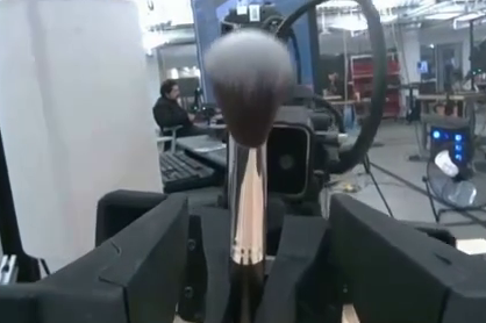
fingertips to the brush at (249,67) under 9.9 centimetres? yes
